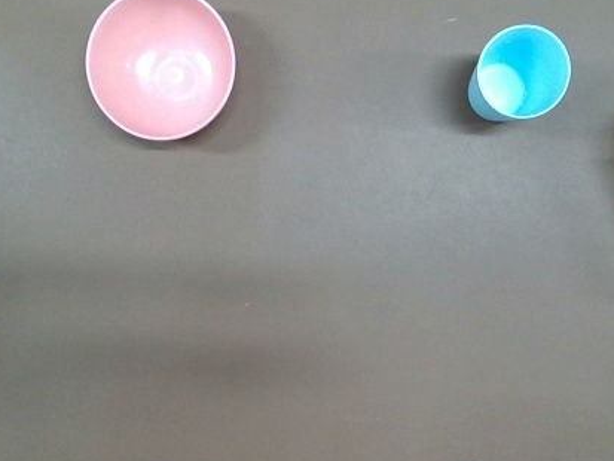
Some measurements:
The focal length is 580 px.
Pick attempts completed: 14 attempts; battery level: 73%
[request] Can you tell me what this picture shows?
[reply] A pink bowl and a blue cup sit apart on a plain grey-brown surface, seen from above.
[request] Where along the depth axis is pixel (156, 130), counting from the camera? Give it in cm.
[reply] About 53.9 centimeters.
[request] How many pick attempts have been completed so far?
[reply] 14 pick attempts have been completed.
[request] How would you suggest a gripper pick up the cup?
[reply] Grip it gently by its sides or rim
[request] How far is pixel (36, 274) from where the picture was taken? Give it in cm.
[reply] The camera is 58.1 centimeters from pixel (36, 274).
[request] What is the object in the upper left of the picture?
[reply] A pink bowl
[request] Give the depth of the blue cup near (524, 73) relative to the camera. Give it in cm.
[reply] Estimated at 53.5 centimeters.
